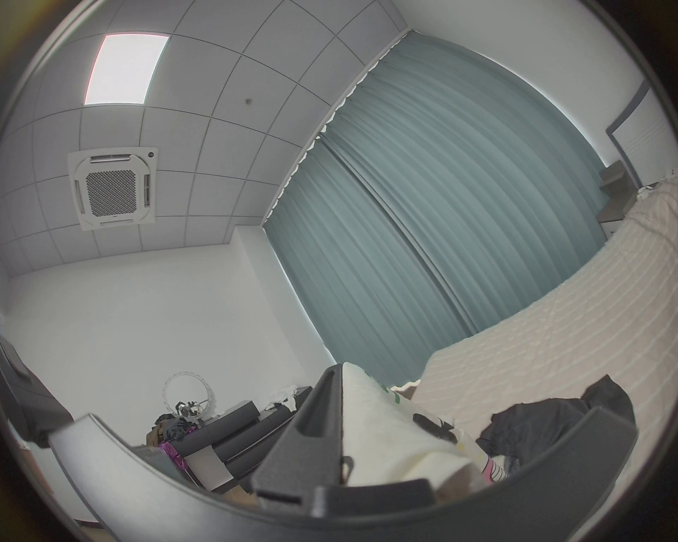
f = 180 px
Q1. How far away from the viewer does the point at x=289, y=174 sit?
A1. About 2.22 m.

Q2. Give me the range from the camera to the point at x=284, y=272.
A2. About 2.54 m.

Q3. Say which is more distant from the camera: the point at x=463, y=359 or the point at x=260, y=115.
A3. The point at x=260, y=115.

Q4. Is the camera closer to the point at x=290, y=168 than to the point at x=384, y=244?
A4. No.

